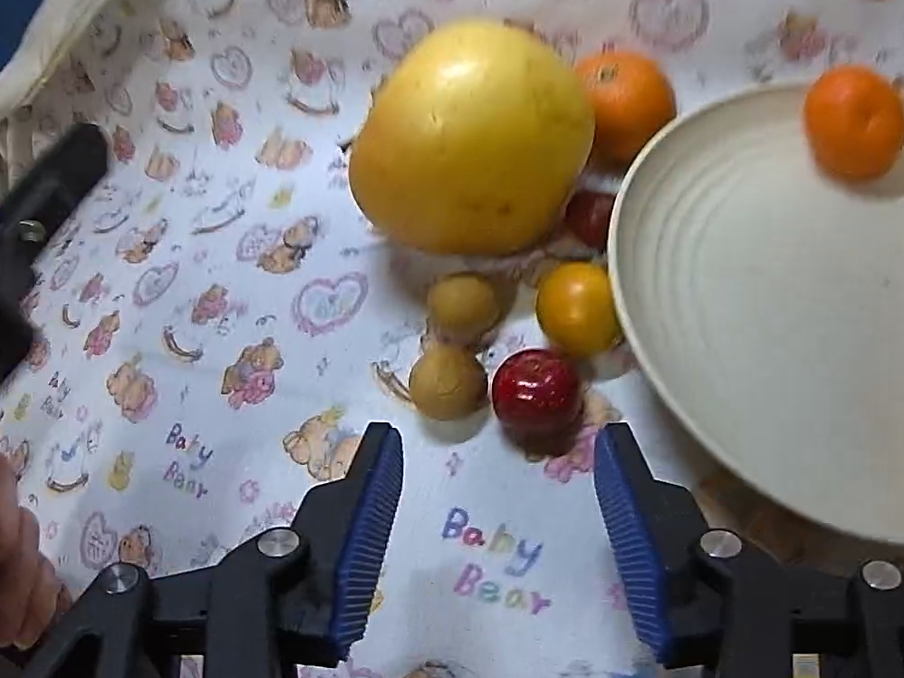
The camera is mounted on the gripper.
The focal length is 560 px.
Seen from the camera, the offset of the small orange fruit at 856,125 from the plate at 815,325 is 3.2 centimetres to the right, 7.4 centimetres up and 1.2 centimetres forward.
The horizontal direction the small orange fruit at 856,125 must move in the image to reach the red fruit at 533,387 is left.
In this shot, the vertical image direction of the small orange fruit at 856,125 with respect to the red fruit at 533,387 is up.
